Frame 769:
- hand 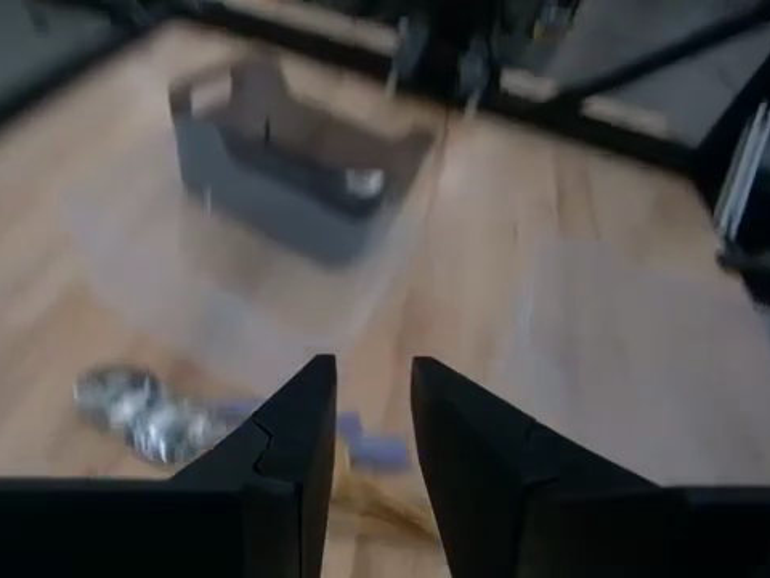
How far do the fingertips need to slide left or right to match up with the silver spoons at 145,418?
11.7 cm left.

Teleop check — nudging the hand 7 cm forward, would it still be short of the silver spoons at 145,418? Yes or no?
Yes.

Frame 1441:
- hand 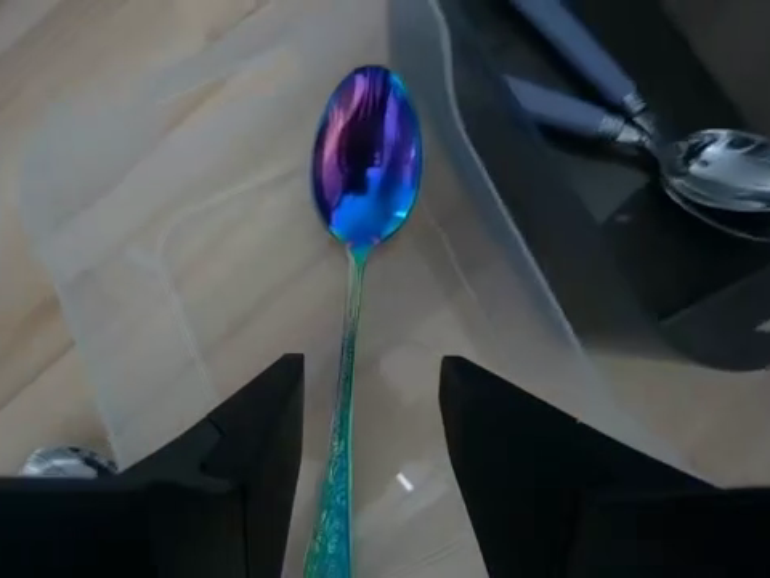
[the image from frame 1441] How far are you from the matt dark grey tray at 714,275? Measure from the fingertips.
18.0 cm.

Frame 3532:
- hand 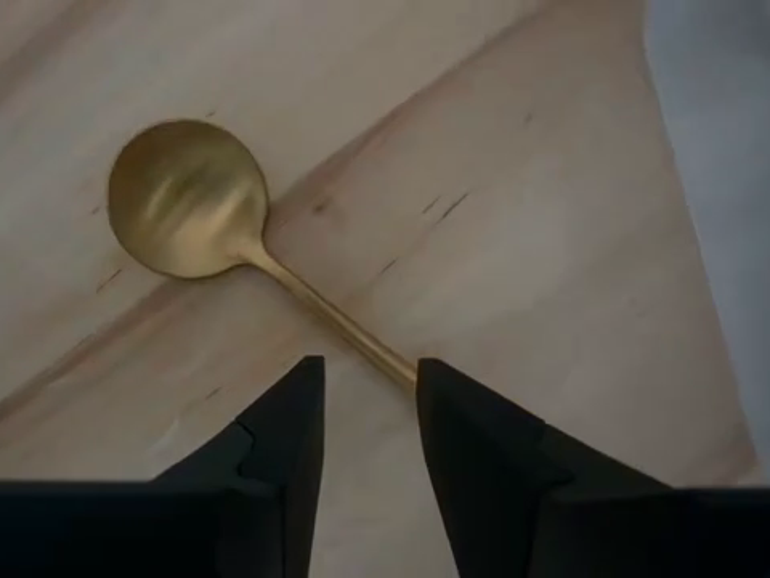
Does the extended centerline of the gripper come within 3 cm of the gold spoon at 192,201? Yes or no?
No.

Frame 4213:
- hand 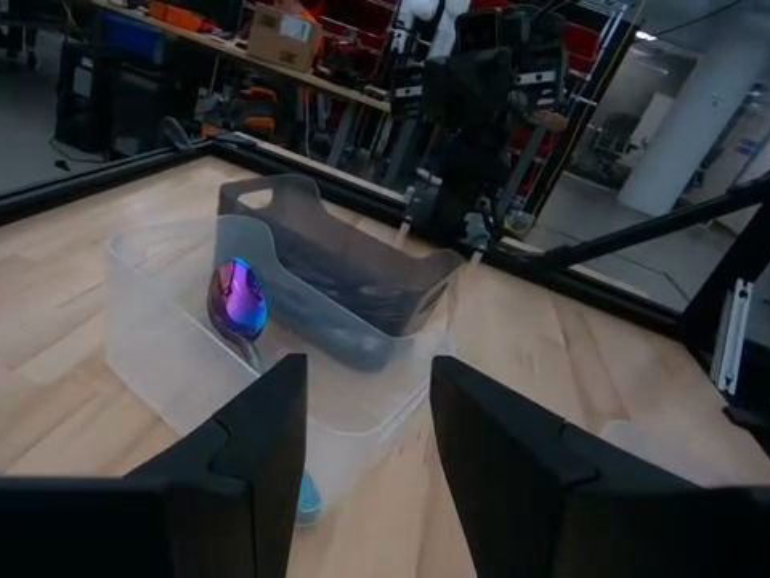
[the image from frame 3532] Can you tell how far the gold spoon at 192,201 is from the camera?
12.1 cm.

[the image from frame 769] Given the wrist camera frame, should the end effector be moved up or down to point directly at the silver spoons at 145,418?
Down.

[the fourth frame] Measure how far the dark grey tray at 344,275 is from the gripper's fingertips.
27.3 cm.

